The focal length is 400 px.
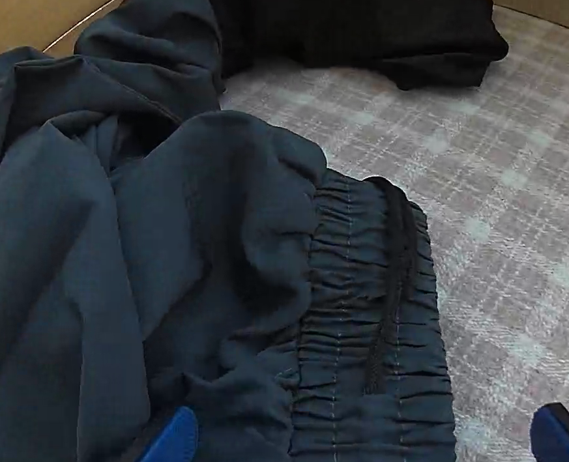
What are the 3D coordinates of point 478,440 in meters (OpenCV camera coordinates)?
(0.061, 0.067, 0.105)

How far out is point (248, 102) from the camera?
261mm

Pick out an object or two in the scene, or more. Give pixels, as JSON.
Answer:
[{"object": "trousers", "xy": [152, 270]}]

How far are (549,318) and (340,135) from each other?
139 millimetres

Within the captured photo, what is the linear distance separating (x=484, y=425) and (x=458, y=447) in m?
0.012

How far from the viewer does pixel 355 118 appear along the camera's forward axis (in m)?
0.216

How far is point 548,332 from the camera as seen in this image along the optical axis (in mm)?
117

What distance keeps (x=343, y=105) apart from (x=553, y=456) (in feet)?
0.672

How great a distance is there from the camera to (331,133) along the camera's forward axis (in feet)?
0.702

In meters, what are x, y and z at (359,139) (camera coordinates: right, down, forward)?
(0.038, -0.048, 0.204)

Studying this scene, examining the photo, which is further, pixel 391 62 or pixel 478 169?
pixel 391 62

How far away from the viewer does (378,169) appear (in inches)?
7.37

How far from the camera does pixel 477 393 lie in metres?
0.114

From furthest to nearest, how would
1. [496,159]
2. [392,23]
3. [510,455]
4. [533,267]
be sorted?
[392,23], [496,159], [533,267], [510,455]

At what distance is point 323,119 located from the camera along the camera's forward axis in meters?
0.223

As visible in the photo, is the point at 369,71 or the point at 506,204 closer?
the point at 506,204

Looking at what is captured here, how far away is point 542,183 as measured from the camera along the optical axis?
154 mm

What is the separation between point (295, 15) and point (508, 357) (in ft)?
0.796
